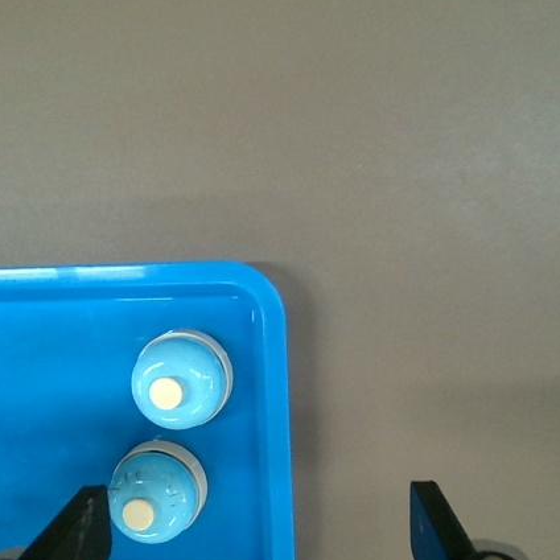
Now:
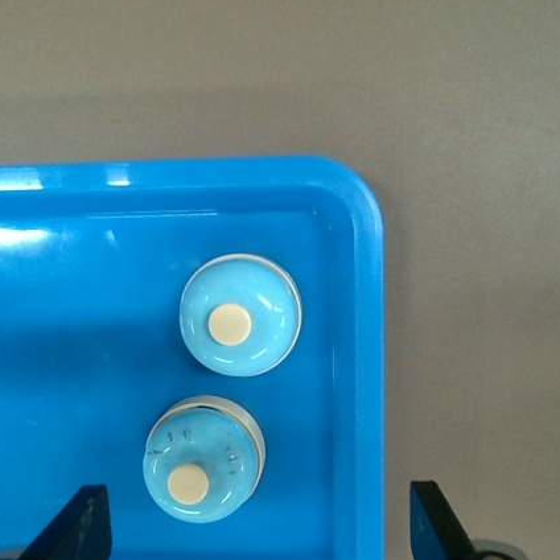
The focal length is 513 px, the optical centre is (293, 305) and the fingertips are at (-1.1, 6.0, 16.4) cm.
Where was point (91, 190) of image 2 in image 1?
[65, 285]
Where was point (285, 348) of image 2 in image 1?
[218, 403]
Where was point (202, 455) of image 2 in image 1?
[149, 492]
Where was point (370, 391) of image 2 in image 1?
[278, 441]
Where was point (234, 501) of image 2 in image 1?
[179, 525]
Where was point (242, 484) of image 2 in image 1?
[184, 512]
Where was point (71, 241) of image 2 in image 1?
[51, 321]
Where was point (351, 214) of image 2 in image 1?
[260, 304]
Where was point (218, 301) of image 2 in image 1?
[157, 375]
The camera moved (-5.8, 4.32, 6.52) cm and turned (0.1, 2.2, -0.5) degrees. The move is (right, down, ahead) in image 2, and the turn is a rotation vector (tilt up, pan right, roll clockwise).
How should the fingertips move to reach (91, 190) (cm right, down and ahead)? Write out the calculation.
Same point in image 1: (65, 285)
Lens distortion: small
With the camera's turn undone = (65, 285) rotated by (-0.1, -2.2, 0.5) degrees = (41, 283)
Parallax in y = 283 - 190 = 93 px
Pixels from centre = 283 - 305 = -22 px
Depth = (focal length · move down - pixels from centre · move ahead) / parallax = (513 · 4.32 - (-22) · 6.52) / 93 = (2216.16 - (-143.44)) / 93 = 2359.6 / 93 = 25.4 cm
Right of the camera = (x - centre x) · depth / focal length = (91 - 293) · 25.4 / 513 = -10.0 cm
Down from the camera = (y - centre y) · depth / focal length = (190 - 305) · 25.4 / 513 = -5.7 cm
Offset = (right, down, depth) - fingertips = (-10.0, -5.7, 25.4) - (-1.1, 6.0, 16.4) = (-8.9, -11.7, 9.0) cm
Between the fingers? no
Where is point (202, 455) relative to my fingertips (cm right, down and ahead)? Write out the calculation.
Same point in image 1: (149, 492)
Lens distortion: small
With the camera's turn undone = (149, 492) rotated by (-0.1, -2.2, 0.5) degrees = (126, 494)
Parallax in x = 126 - 202 = -76 px
Pixels from centre = 126 - 293 = -167 px
Depth = (focal length · move right - pixels from centre · move ahead) / parallax = (513 · (-5.8) - (-167) · 6.52) / (-76) = (-2975.4 - (-1088.84)) / (-76) = -1886.56 / (-76) = 24.8 cm
Right of the camera = (x - centre x) · depth / focal length = (202 - 293) · 24.8 / 513 = -4.4 cm
Down from the camera = (y - centre y) · depth / focal length = (455 - 305) · 24.8 / 513 = 7.3 cm
Offset = (right, down, depth) - fingertips = (-4.4, 7.3, 24.8) - (-1.1, 6.0, 16.4) = (-3.3, 1.3, 8.4) cm
Between the fingers? no
